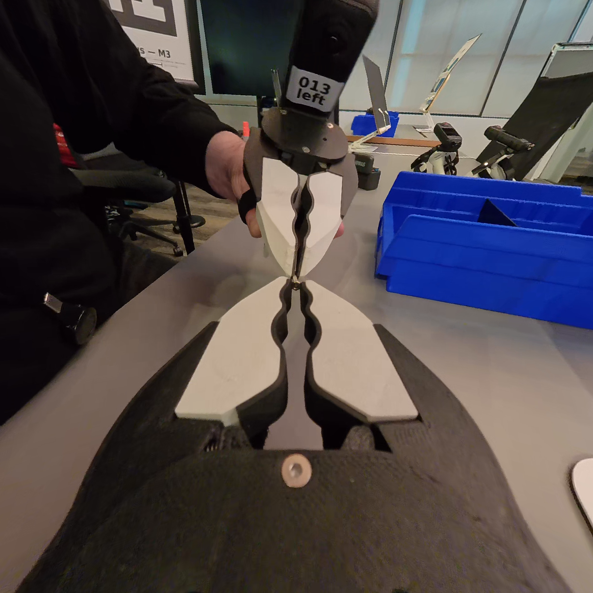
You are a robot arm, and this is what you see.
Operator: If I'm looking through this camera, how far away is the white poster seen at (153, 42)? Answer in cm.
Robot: Looks like 51 centimetres.
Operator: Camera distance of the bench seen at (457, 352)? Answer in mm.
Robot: That's 240 millimetres.
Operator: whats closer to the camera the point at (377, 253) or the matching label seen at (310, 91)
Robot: That's the matching label seen at (310, 91).
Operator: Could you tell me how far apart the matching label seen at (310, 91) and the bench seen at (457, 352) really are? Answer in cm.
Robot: About 26 centimetres apart.
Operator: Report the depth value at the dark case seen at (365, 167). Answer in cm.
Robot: 69 centimetres or so.
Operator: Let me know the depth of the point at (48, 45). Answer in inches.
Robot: Roughly 9 inches from the viewpoint.
